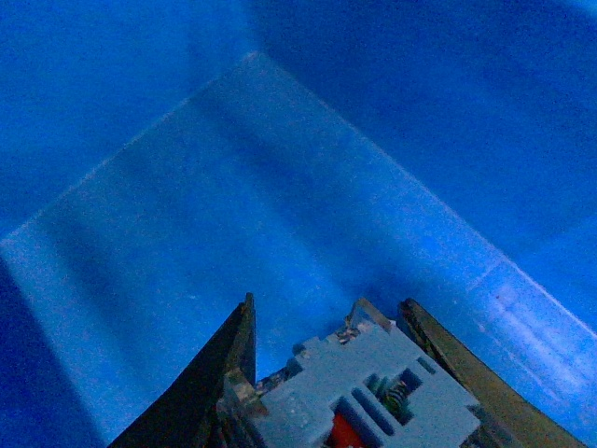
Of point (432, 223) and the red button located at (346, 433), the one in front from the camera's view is the red button located at (346, 433).
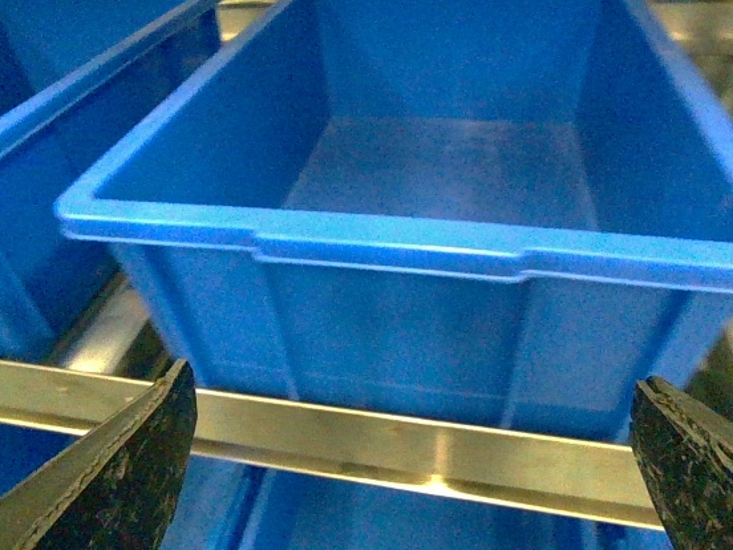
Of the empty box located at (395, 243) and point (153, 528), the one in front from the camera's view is point (153, 528).
